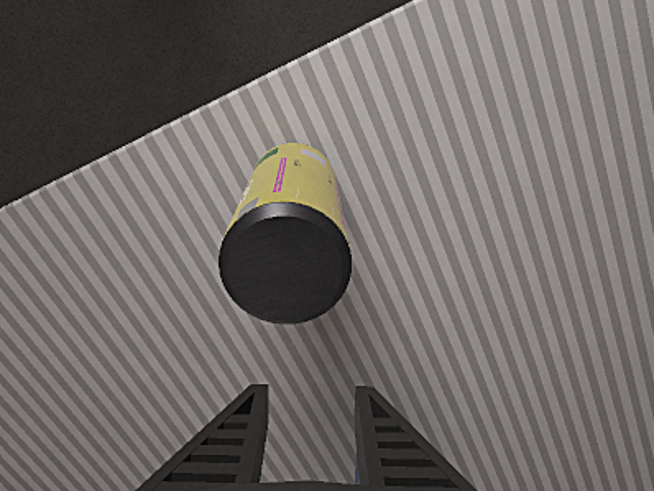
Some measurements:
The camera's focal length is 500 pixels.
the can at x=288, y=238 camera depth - 18.8 centimeters.
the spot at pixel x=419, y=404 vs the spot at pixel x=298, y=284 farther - The spot at pixel x=419, y=404.
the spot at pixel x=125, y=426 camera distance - 38.4 centimeters.
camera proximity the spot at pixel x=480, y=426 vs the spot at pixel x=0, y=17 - The spot at pixel x=480, y=426.
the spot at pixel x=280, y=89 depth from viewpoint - 29.6 centimeters.
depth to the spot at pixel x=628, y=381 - 38.4 centimeters.
